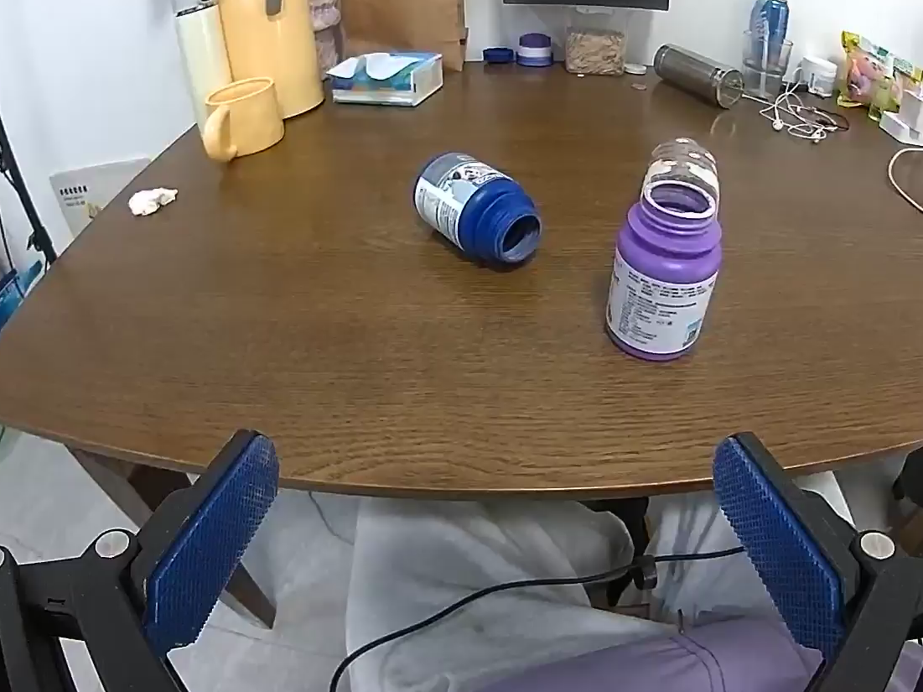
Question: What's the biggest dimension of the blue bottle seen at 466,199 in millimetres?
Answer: It's about 106mm long.

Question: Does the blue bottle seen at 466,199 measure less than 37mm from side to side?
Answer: Nope

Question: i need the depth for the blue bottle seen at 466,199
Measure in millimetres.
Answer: Estimated at 355mm.

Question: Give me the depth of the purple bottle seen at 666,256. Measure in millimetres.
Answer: 265mm or so.

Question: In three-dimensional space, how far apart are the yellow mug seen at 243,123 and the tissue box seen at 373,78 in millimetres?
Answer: Roughly 177mm in a straight line.

